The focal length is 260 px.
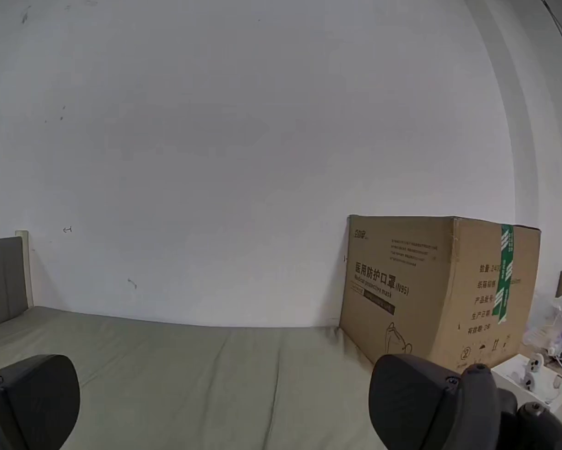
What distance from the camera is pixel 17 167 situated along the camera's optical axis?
2.724 feet

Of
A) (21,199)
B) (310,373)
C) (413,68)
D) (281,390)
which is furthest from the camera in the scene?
(413,68)

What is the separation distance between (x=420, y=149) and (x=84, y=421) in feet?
5.327

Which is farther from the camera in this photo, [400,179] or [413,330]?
[400,179]

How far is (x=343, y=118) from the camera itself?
1.129 metres

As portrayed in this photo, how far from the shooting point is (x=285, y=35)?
1076 millimetres

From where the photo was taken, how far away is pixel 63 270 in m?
0.903

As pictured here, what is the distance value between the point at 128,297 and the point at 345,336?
37.41 inches

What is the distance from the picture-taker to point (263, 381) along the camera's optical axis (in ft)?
2.186

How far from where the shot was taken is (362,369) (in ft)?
2.497

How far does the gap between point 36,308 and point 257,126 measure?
136.9 centimetres

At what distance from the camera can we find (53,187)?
885mm

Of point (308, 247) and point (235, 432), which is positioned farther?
point (308, 247)

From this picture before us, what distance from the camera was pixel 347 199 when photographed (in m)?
1.142

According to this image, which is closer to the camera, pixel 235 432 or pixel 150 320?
pixel 235 432

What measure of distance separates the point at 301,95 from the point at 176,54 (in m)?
0.612

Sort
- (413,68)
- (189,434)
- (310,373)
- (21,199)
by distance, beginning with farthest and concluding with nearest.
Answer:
(413,68) > (21,199) > (310,373) > (189,434)

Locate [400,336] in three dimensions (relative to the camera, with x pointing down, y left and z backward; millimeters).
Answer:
(321, -374, -698)

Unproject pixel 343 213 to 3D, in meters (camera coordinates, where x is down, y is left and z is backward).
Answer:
(-0.050, -0.275, -1.140)

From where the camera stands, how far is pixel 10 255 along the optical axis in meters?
0.712

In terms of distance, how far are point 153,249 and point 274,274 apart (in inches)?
20.47

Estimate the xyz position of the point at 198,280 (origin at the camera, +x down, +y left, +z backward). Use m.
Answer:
(0.234, 0.339, -1.029)

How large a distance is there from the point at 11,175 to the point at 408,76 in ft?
7.135
